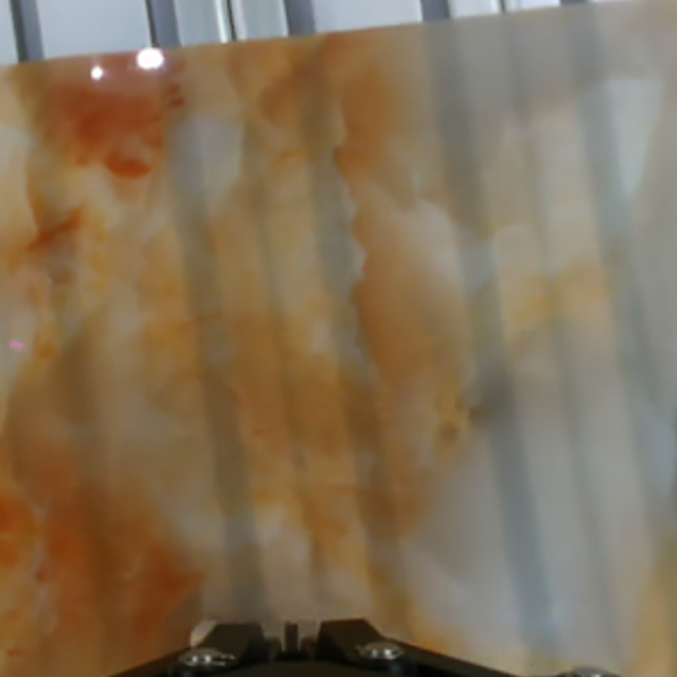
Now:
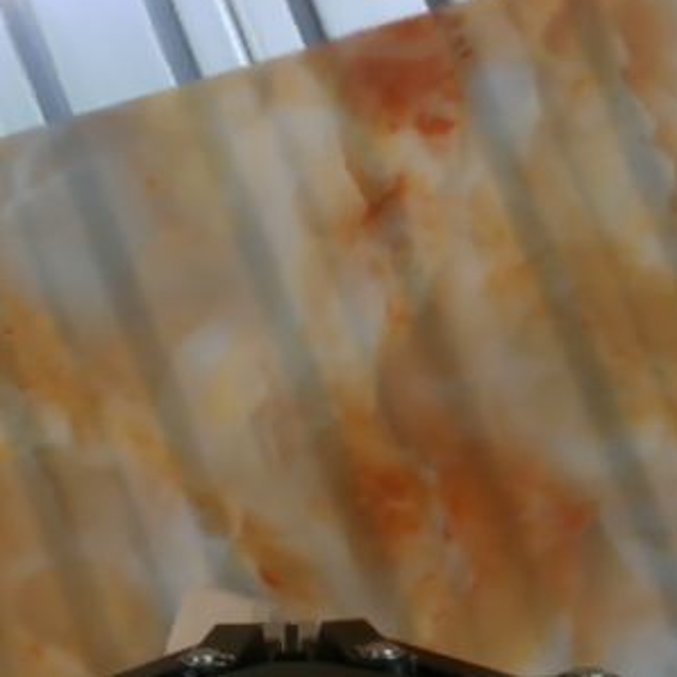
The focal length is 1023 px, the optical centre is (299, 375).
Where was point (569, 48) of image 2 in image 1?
[285, 117]
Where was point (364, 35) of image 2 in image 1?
[76, 61]
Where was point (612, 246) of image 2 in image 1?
[280, 324]
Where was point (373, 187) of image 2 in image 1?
[48, 216]
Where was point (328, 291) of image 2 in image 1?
out of view
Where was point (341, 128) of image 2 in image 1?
[32, 150]
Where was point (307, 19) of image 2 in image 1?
[26, 33]
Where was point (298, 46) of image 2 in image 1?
[12, 61]
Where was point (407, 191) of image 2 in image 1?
[82, 227]
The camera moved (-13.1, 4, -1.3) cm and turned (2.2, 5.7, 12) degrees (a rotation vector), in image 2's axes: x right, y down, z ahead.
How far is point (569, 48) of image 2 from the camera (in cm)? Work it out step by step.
Same point in image 1: (285, 117)
Lens distortion: small
Without the rotation = (285, 117) rotated by (-2.2, -5.7, -12) degrees = (135, 175)
Shift in x = 135 - 569 = -434 px
Pixels from centre = 135 - 299 = -164 px
Depth = (focal length * move right - pixels from centre * move ahead) / shift = (1023 * (-13.1) - (-164) * (-1.3)) / (-434) = (-13401.3 - 213.2) / (-434) = -13614.5 / (-434) = 31.4 cm
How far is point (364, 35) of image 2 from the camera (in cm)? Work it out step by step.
Same point in image 1: (76, 61)
Lens distortion: small
Without the rotation = (76, 61) rotated by (-2.2, -5.7, -12) degrees = (-88, 159)
Shift in x = -88 - 364 = -452 px
Pixels from centre = -88 - 299 = -387 px
Depth = (focal length * move right - pixels from centre * move ahead) / shift = (1023 * (-13.1) - (-387) * (-1.3)) / (-452) = (-13401.3 - 503.1) / (-452) = -13904.4 / (-452) = 30.8 cm
